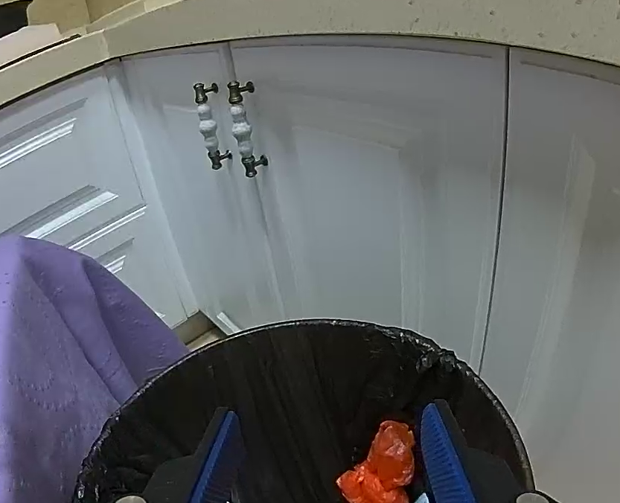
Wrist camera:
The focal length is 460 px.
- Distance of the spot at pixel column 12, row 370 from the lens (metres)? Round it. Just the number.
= 0.24
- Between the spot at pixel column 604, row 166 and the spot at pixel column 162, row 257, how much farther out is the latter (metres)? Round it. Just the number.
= 0.75
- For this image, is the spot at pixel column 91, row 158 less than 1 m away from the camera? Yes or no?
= yes
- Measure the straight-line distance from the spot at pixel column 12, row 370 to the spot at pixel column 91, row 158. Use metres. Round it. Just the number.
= 0.66
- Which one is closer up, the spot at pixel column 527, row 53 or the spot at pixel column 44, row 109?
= spot at pixel column 527, row 53
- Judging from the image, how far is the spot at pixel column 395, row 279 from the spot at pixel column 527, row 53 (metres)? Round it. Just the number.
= 0.27
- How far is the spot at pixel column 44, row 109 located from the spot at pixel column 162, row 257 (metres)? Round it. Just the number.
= 0.43
